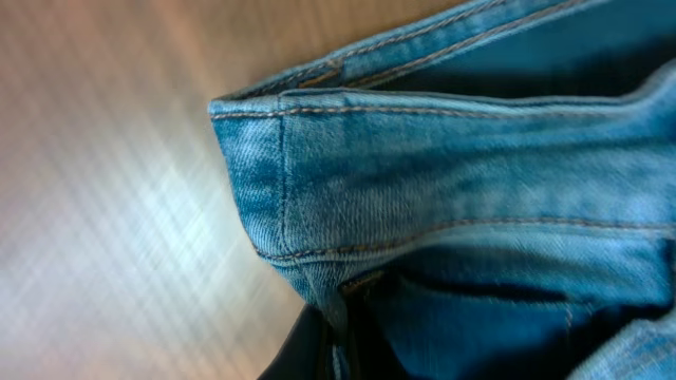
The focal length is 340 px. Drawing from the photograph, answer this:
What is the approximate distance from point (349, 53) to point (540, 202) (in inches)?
2.64

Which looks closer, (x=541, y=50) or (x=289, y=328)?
(x=541, y=50)

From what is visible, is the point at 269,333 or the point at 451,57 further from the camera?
the point at 269,333

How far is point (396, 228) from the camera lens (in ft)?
0.32

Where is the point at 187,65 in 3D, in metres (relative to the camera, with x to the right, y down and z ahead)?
(-0.040, -0.033, 0.089)

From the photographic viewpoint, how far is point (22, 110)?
94 mm

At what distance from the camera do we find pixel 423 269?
102 millimetres

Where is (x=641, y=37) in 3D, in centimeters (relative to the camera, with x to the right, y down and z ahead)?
(7.6, -3.9, 8.5)

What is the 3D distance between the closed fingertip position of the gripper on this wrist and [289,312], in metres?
0.02

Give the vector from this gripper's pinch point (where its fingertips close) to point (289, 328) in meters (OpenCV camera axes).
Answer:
(-0.015, 0.011, 0.015)

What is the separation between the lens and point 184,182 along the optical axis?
98 mm

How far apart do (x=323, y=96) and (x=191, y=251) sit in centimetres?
6.1

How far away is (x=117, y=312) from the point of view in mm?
111

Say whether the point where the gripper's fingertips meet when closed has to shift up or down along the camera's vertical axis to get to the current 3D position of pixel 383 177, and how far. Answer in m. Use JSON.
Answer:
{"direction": "up", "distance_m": 0.037}

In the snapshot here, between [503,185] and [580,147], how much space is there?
23 mm

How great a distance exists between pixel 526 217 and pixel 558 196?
0.034 ft

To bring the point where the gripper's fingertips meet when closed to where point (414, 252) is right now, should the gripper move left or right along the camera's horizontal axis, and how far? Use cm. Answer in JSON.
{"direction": "right", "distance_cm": 2.3}

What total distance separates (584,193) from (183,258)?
0.12m

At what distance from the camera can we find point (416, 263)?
101mm

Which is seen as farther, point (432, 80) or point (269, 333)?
point (269, 333)

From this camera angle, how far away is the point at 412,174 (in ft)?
0.31

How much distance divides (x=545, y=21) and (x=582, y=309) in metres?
0.08

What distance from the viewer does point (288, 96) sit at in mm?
88

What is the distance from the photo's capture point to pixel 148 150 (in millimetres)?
96

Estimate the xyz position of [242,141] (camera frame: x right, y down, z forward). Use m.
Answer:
(-0.026, -0.013, 0.092)
